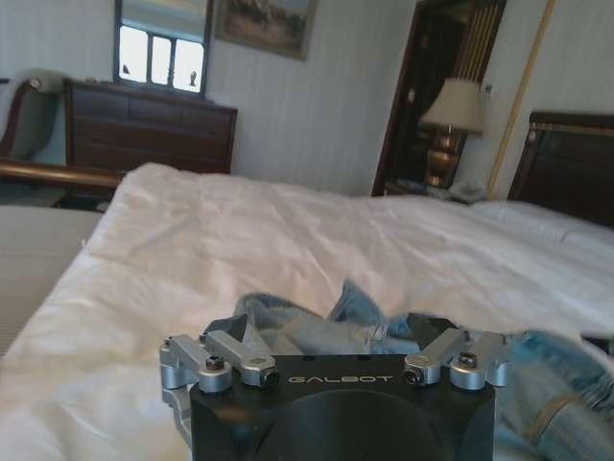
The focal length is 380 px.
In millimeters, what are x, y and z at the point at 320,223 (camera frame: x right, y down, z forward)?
(35, -35, 1170)

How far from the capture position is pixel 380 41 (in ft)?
11.699

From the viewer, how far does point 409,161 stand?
3823 millimetres

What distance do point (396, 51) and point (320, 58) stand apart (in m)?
0.783

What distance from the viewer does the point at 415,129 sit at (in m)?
3.727

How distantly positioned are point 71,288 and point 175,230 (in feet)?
1.075

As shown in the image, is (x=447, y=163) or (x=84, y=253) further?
(x=447, y=163)

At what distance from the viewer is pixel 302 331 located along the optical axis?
15.57 inches

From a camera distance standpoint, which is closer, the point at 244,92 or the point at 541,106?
the point at 541,106

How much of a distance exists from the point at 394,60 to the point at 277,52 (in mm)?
1172

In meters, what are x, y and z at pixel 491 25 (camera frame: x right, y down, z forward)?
(1.269, -1.459, 2.620)

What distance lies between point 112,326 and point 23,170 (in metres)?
1.213

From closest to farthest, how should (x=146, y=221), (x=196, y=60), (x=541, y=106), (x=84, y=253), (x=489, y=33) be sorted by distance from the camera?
(x=84, y=253), (x=146, y=221), (x=541, y=106), (x=489, y=33), (x=196, y=60)

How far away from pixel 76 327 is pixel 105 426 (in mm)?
168

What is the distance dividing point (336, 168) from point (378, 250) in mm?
2943

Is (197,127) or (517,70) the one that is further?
(197,127)

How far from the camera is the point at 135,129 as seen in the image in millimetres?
2720

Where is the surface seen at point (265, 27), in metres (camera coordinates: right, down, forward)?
(-0.377, -1.765, 3.204)

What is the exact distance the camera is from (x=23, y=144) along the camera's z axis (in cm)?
244.5

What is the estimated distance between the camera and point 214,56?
10.383 feet

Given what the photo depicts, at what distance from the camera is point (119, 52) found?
2.907 m

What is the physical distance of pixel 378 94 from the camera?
3736 mm

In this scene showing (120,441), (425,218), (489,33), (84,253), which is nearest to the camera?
(120,441)
